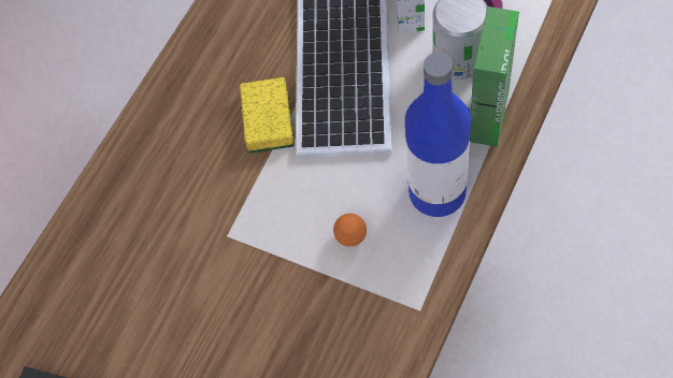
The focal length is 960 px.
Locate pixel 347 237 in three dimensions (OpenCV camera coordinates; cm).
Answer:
(1.4, 6.2, 120.5)

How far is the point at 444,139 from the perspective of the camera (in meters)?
1.069

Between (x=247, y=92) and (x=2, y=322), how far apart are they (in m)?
0.437

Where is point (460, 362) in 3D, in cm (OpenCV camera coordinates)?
(23.3, 32.6, 178.8)

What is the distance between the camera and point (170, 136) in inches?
52.62

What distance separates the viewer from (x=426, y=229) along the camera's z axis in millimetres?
1238

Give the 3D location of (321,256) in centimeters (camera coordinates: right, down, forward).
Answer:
(-1.9, 8.7, 123.5)

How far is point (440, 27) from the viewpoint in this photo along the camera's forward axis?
1.245 meters

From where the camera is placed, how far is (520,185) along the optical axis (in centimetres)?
193.7

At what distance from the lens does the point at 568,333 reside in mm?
1792

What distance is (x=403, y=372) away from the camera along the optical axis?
45.65 inches

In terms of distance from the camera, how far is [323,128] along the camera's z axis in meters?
1.299

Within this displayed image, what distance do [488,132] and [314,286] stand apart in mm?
304

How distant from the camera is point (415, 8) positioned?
52.12 inches
